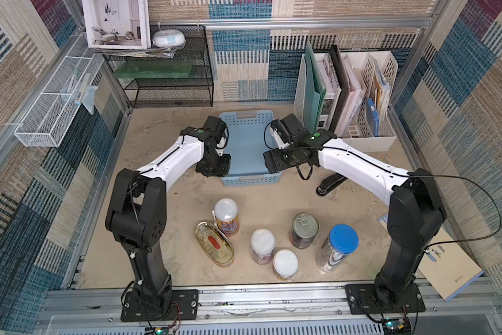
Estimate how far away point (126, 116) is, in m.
1.25
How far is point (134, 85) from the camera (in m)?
1.18
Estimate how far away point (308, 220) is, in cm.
79.2
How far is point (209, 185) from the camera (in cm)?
97.9
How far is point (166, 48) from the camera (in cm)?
80.1
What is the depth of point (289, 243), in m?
0.85
